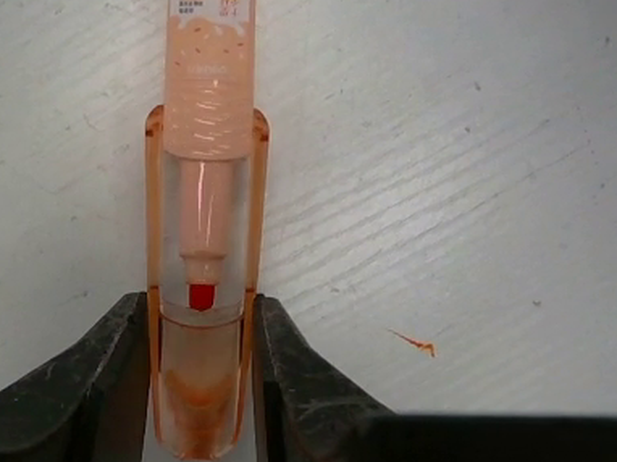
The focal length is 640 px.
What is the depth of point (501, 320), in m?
0.165
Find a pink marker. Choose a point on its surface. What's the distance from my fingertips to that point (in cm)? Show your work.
Where the fingertips would meet: at (202, 311), depth ~ 14.9 cm
Pink marker: at (207, 141), depth ~ 13.3 cm
Forward = object depth - fingertip depth = 13.3 - 14.9 = -1.6 cm
Right of the fingertips ~ 0.2 cm
Down from the fingertips ~ -3.7 cm
Distance = sqrt(forward**2 + right**2 + down**2) = sqrt((-1.6)**2 + 0.2**2 + (-3.7)**2) = 4.0 cm
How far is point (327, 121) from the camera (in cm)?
15.4
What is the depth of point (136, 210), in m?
0.154
